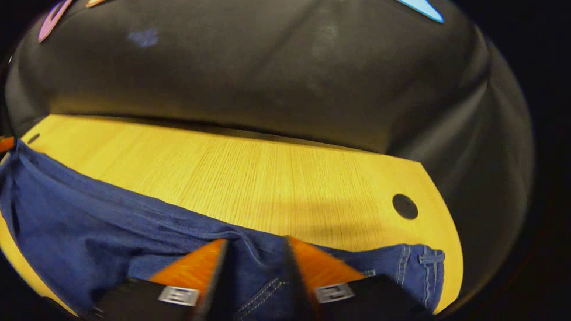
distance camera to the spot at x=355, y=105: 28 centimeters
the spot at x=252, y=182 → the spot at x=355, y=105 length: 21 centimeters
line length the spot at x=177, y=90 to the spot at x=161, y=196: 18 centimeters
depth to the spot at x=341, y=65: 23 centimeters
